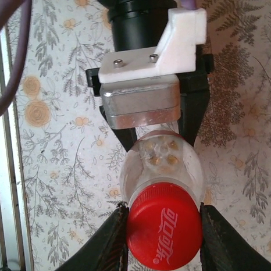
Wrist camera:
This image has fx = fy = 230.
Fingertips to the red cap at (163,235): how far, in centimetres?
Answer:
~1.0 centimetres
